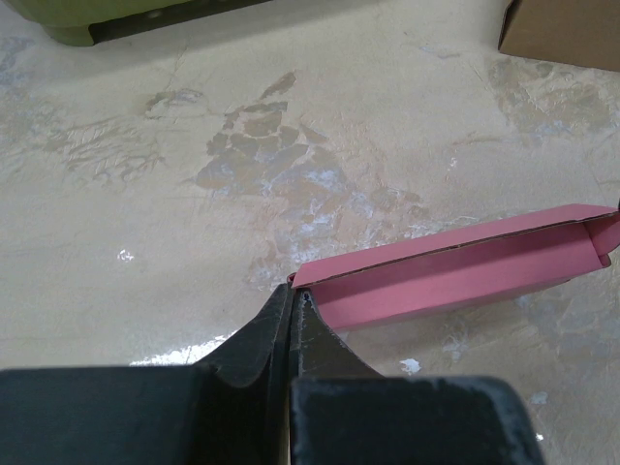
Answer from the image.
Tell me how far into the scene the point at (589,424) sits, measured from the camera. Answer in cm. Format: JSON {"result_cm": 19.8}
Find the distance between the point at (209,221) and the camera. Answer in cm. Format: JSON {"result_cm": 25.5}
how far away is the point at (414,134) from the camera in this shot
Answer in cm. Format: JSON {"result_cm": 26.9}
Which has the lower depth value, the point at (101,106) or the point at (305,372)? Format: JSON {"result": "point at (305,372)"}
What distance is the point at (171,325) from the camera at? Answer in cm. Format: JSON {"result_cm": 23.1}
